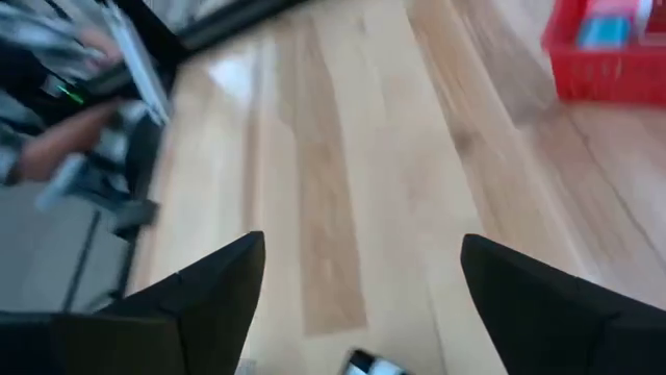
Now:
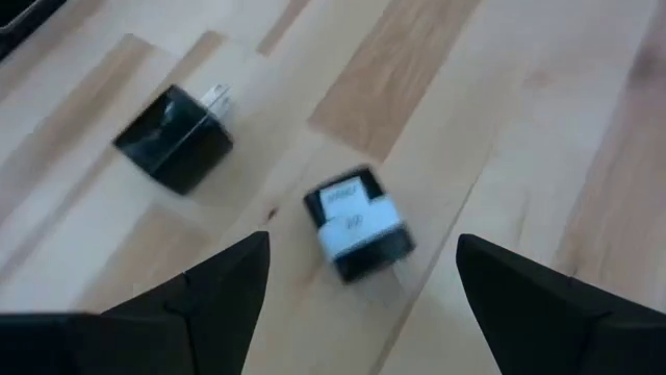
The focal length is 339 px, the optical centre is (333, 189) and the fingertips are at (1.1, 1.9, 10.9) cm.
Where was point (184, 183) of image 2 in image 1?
out of view
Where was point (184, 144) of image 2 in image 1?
out of view
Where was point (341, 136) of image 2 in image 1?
[332, 329]
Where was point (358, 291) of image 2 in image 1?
out of view
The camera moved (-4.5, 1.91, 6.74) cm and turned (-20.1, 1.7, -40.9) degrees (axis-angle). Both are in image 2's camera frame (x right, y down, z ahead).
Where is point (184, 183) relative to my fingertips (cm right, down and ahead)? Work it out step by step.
Same point in image 1: out of view, so can't triangulate
Depth by eye: about 15.8 cm
Right of the camera = (x - centre x) * depth / focal length = (184 - 333) * 15.8 / 339 = -6.9 cm
Down from the camera = (y - centre y) * depth / focal length = (183 - 189) * 15.8 / 339 = -0.3 cm
From the fingertips = (right, down, depth) - fingertips = (-6.9, -0.3, 15.8) - (1.1, 1.9, 10.9) = (-8.0, -2.2, 4.9) cm
Between the fingers? no
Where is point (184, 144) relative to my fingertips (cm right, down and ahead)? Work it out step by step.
Same point in image 1: out of view, so can't triangulate
Depth by eye: about 14.7 cm
Right of the camera = (x - centre x) * depth / focal length = (184 - 333) * 14.7 / 339 = -6.5 cm
Down from the camera = (y - centre y) * depth / focal length = (144 - 189) * 14.7 / 339 = -2.0 cm
From the fingertips = (right, down, depth) - fingertips = (-6.5, -2.0, 14.7) - (1.1, 1.9, 10.9) = (-7.6, -3.9, 3.8) cm
Between the fingers? no
